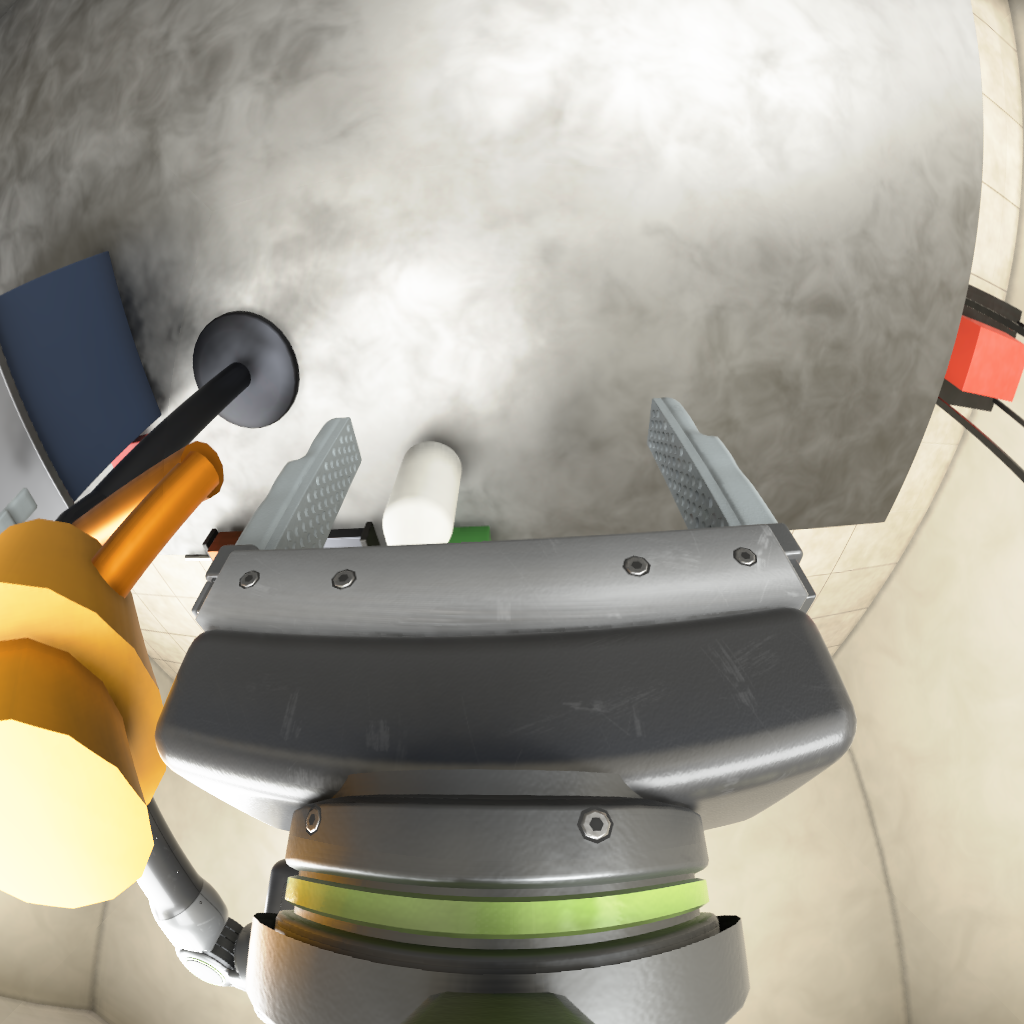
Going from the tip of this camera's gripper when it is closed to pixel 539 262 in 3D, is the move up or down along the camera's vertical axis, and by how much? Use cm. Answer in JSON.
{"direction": "up", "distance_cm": 18.6}

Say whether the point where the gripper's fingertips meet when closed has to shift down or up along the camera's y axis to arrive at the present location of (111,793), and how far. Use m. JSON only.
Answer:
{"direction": "down", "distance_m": 0.092}

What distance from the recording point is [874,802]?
5.565 feet

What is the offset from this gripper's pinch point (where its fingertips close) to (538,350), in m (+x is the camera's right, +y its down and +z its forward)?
(0.029, -0.121, 0.238)

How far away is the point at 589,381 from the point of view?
419 millimetres

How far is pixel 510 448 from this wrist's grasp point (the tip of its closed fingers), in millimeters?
309

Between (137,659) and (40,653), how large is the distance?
3.1 cm

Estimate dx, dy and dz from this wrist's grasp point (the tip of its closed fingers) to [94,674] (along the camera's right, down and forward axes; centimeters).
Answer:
(-11.1, 7.6, -8.3)

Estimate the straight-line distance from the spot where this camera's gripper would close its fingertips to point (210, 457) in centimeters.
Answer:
12.9

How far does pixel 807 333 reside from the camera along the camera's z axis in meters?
0.370

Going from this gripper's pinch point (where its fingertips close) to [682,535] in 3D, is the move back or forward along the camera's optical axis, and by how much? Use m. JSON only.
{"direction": "back", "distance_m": 0.084}

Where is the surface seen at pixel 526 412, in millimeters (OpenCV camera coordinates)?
(15, -100, 441)

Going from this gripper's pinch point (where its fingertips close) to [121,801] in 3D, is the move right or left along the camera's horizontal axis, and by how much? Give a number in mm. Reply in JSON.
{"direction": "left", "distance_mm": 82}

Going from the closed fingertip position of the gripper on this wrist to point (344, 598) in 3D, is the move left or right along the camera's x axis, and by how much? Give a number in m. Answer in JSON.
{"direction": "left", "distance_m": 0.024}

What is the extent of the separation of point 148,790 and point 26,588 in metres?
0.075

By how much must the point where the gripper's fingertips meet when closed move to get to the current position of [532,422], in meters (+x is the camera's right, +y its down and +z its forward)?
(0.025, -0.060, 0.287)

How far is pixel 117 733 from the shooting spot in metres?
0.070

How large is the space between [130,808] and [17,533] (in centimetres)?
11.8

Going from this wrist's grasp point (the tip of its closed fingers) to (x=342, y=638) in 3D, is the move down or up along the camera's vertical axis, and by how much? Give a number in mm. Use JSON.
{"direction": "down", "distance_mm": 51}

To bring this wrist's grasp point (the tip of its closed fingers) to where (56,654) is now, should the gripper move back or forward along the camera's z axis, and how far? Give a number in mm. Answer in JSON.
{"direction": "back", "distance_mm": 94}
